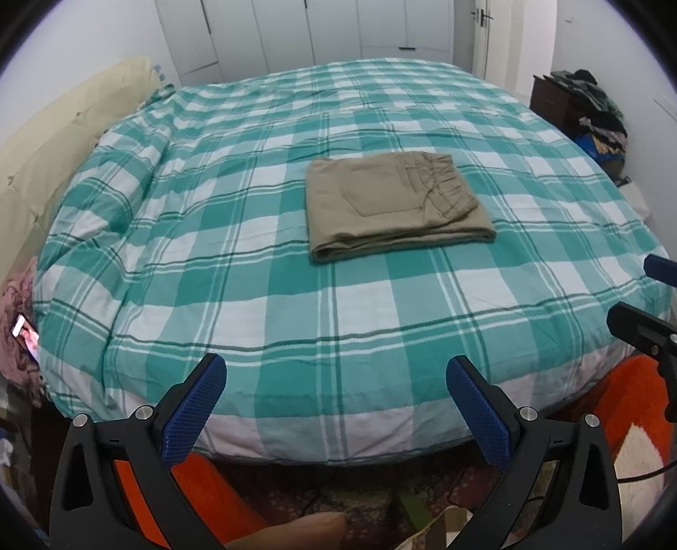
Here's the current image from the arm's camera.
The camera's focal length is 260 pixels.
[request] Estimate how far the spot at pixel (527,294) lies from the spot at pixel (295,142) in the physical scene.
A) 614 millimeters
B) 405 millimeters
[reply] A
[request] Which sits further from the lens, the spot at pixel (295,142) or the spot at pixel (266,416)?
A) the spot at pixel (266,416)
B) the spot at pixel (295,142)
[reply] B
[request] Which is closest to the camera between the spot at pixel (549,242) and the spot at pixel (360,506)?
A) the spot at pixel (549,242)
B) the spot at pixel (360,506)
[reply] A
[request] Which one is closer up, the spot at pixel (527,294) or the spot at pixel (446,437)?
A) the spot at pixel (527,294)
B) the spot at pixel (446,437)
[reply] B
